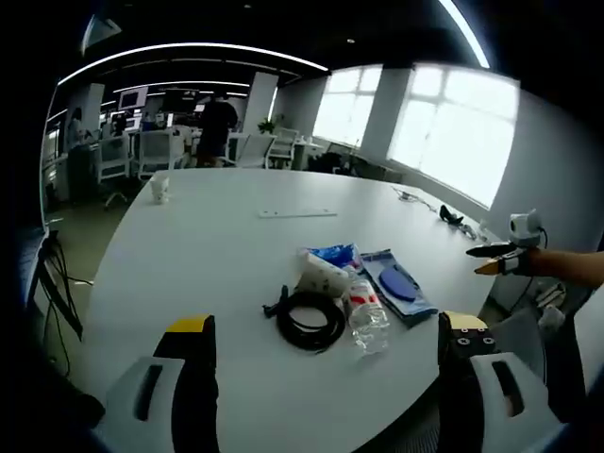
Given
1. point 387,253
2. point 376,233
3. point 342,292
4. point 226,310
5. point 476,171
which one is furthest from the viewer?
point 476,171

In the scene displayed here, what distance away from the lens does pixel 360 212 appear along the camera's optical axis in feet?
2.65

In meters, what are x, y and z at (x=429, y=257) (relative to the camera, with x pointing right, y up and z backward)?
(0.373, -0.084, -0.608)

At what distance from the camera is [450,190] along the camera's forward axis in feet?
6.84

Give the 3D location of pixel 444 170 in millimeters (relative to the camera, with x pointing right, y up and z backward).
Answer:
(1596, 806, -2142)

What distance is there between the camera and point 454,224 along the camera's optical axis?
107.5 centimetres

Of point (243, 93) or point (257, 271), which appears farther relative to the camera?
point (243, 93)

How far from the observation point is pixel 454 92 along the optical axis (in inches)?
68.31

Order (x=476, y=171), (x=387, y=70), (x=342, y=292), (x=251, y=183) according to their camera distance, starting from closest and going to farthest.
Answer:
(x=342, y=292)
(x=251, y=183)
(x=476, y=171)
(x=387, y=70)

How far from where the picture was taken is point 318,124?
4.18m

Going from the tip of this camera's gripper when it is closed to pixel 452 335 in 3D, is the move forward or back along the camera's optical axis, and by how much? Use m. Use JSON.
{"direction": "back", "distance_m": 0.048}

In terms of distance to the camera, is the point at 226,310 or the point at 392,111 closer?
the point at 226,310

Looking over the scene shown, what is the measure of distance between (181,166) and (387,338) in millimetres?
2613

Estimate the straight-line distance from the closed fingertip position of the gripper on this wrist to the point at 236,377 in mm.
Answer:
183

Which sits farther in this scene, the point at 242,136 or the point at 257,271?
the point at 242,136

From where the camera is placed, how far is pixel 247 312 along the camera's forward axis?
0.946 feet

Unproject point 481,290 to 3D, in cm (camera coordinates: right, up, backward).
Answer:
(54.5, -19.5, -49.3)

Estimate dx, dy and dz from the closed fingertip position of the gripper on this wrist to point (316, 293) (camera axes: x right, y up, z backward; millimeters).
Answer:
(-4, -57, -214)

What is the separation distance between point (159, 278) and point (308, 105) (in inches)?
209.55

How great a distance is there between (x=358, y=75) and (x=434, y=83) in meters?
1.75

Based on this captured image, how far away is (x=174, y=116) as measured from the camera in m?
2.02

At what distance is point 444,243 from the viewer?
0.75m

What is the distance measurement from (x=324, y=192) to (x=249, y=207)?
410 millimetres

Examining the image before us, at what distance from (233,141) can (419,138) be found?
110.04 inches

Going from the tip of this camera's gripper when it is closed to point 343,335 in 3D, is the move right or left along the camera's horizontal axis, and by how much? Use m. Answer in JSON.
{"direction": "right", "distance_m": 0.039}

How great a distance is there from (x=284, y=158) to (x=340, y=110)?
164.5 cm

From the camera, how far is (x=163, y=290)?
26.0 cm
